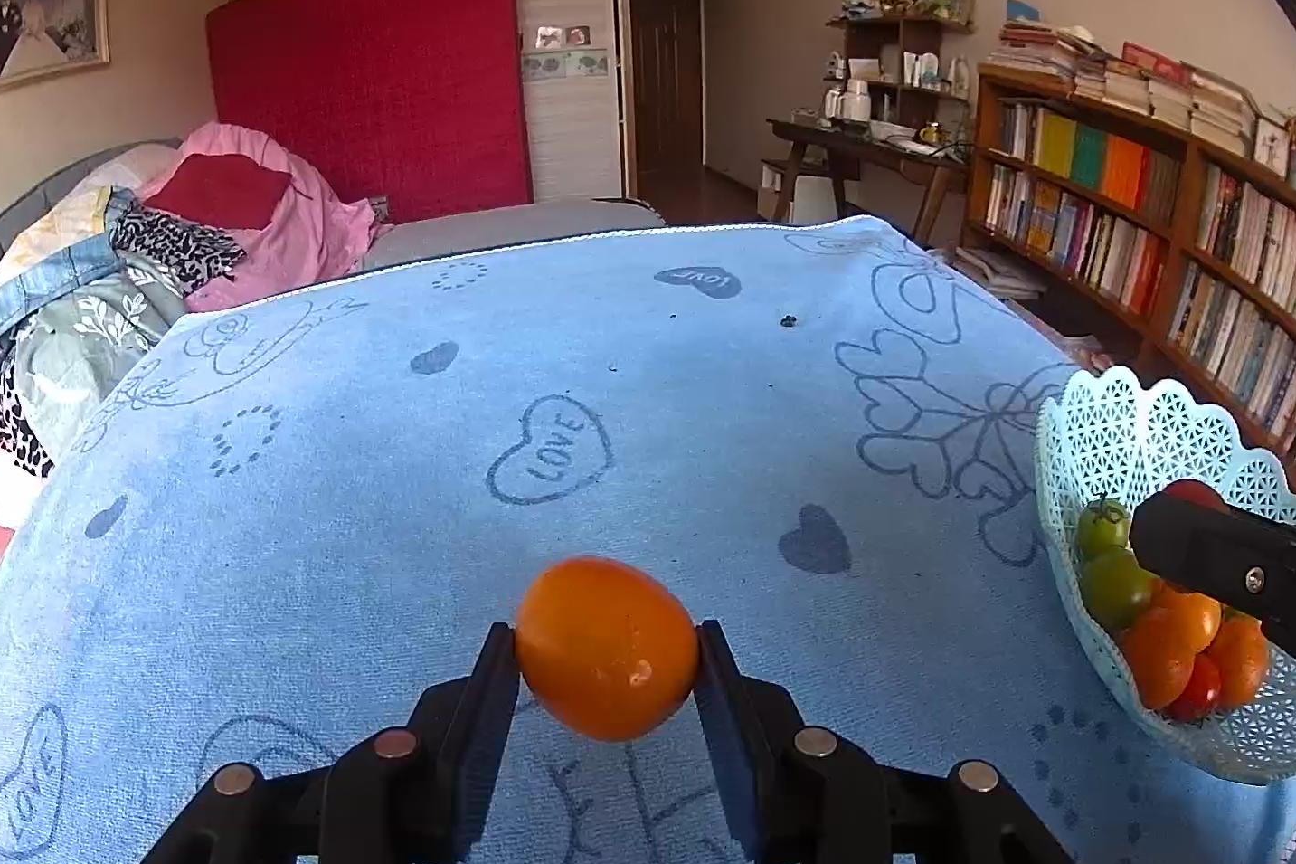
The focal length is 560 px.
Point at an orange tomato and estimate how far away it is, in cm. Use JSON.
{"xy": [607, 647], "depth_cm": 10.4}
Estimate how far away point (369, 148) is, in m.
2.352
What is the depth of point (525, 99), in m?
2.563
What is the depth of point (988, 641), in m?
0.170
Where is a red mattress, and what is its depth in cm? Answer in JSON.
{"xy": [376, 71], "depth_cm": 210.2}
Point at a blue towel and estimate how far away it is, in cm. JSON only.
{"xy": [521, 460], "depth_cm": 25.8}
